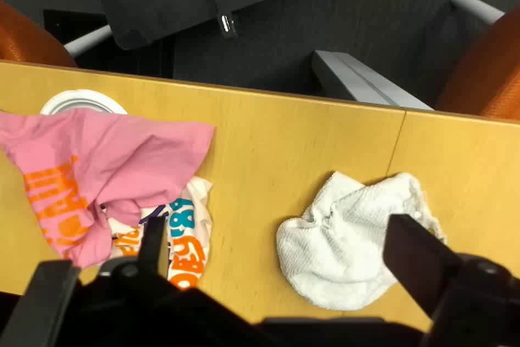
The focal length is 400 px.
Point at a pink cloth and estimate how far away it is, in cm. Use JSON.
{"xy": [151, 149], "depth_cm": 60.6}
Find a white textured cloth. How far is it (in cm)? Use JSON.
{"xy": [344, 254], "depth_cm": 59.9}
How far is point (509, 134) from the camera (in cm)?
54.4
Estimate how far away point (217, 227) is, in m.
0.68
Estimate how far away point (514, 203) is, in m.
0.58
